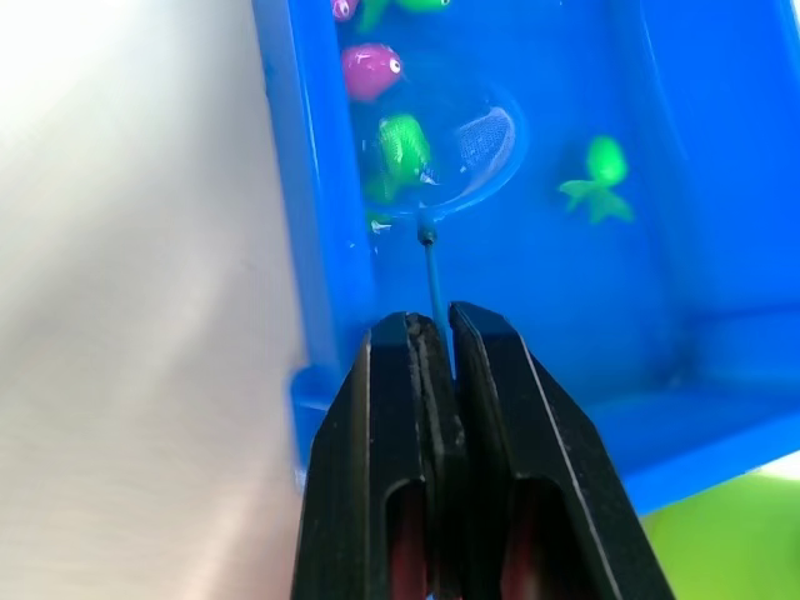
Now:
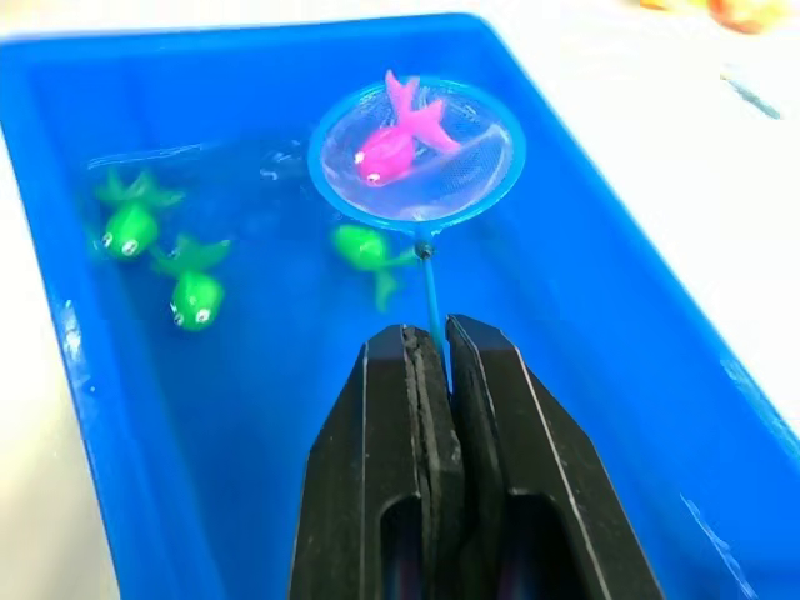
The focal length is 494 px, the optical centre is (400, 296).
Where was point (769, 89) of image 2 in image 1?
out of view
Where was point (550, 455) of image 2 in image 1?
on the gripper
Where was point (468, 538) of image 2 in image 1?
on the gripper
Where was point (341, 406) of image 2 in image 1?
on the gripper
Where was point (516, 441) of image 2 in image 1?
on the gripper
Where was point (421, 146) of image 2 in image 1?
out of view
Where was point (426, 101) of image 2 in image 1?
out of view
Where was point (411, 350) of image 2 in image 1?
on the gripper
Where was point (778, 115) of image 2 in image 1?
out of view
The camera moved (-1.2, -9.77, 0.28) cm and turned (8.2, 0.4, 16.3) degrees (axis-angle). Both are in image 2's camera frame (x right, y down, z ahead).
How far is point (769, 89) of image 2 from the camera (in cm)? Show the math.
In image 1: out of view, so can't triangulate
Depth ≈ 43.1 cm
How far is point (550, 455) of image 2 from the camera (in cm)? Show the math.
In image 1: it moves with the camera, so can't triangulate
Depth ≈ 6.0 cm
